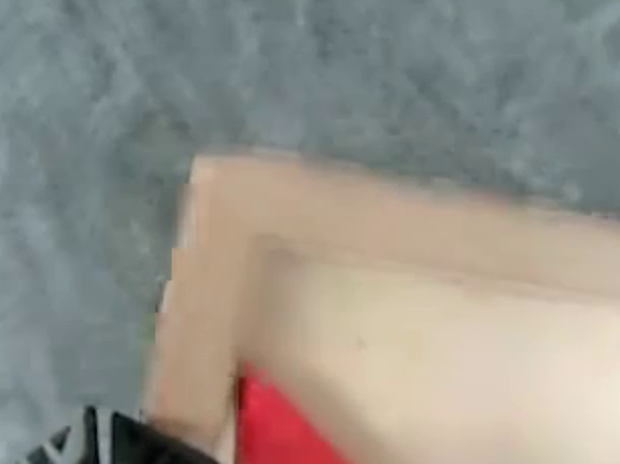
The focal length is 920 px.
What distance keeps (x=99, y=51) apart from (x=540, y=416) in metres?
0.08

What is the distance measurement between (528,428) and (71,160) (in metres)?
0.07

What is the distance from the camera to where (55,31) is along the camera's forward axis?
0.373 ft

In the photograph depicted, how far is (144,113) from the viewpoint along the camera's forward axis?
119 mm

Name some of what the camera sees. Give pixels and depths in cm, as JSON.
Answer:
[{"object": "tray", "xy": [406, 222], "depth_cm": 11.2}]

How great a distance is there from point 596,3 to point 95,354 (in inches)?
3.17

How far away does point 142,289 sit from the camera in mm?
127

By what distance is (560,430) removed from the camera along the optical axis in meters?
0.14

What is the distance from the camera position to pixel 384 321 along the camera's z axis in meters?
0.12

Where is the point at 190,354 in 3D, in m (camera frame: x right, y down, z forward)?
(-0.015, 0.016, 0.116)

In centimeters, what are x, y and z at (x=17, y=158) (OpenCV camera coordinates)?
(-3.8, -1.0, 11.8)

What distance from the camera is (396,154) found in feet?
0.41

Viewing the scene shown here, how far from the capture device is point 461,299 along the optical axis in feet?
0.41

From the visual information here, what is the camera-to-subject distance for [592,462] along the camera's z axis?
0.14m
